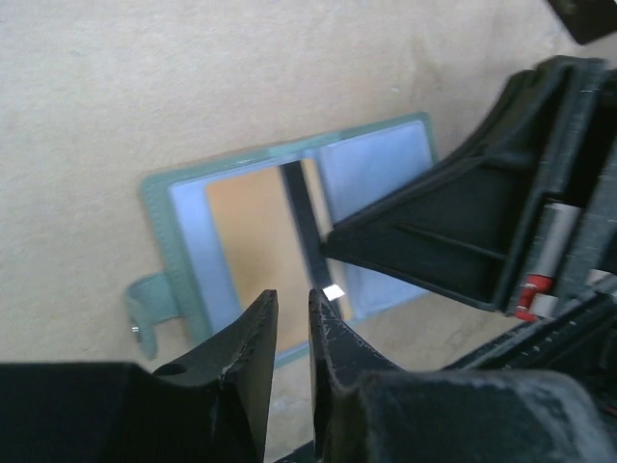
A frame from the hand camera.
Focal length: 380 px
I need to know which of the surface at [247, 153] and the surface at [12, 293] is farther from the camera. Reply in plain English.
The surface at [247, 153], I'd say.
Say which is more distant from the camera: the surface at [381, 136] or the surface at [601, 310]. Reply in plain English.
The surface at [601, 310].
Is the camera more than 340 millimeters away from the surface at [180, 324]? Write 1 for yes and 0 for no.
0
Find the depth of the surface at [535, 213]. Reply in plain English.
I'd say 144 millimeters.
